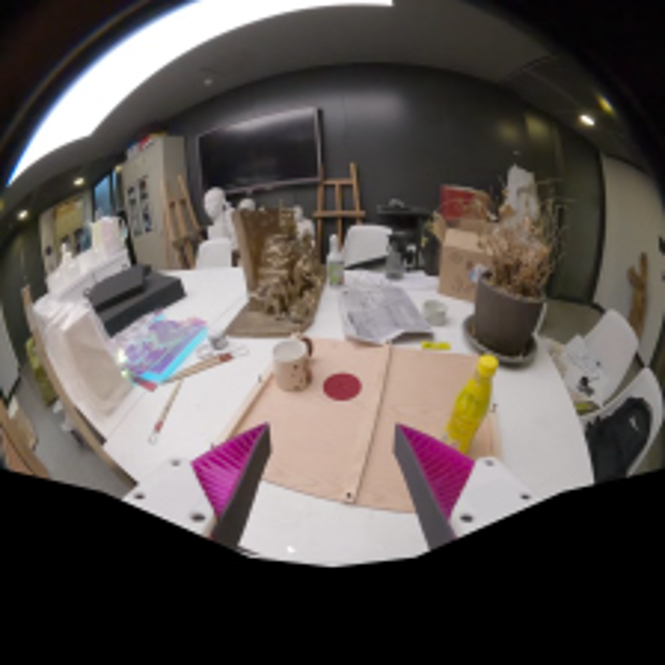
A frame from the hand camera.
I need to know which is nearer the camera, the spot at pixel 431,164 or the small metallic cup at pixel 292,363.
It looks like the small metallic cup at pixel 292,363 is nearer.
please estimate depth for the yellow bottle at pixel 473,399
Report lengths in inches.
Roughly 13.4 inches.
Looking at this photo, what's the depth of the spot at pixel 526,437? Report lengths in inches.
16.4 inches or so.
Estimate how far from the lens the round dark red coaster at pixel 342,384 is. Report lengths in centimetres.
About 61.6 centimetres.
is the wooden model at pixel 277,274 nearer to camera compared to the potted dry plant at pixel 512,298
No.
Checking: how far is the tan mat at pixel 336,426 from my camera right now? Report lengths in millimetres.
About 516 millimetres from the camera.
